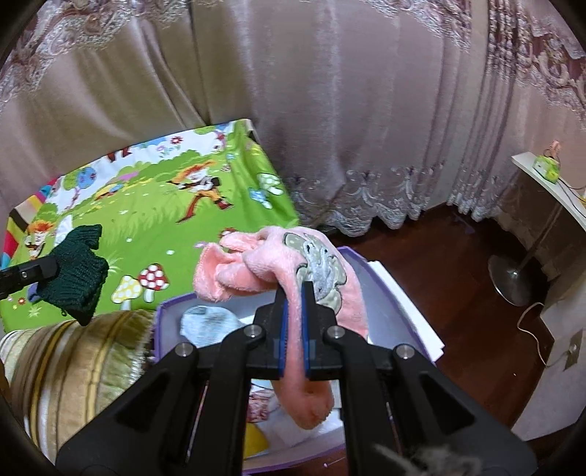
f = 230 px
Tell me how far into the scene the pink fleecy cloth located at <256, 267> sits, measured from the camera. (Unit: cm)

Roughly 12.1 centimetres.

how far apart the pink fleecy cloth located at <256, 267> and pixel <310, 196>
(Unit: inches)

Around 30.7 inches, point to point.

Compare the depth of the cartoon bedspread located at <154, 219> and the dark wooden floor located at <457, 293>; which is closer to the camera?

Looks like the cartoon bedspread.

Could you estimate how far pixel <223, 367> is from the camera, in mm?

Roughly 58 millimetres from the viewpoint.

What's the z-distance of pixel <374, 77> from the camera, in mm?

It's 582 millimetres away.

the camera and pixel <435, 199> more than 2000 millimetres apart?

no

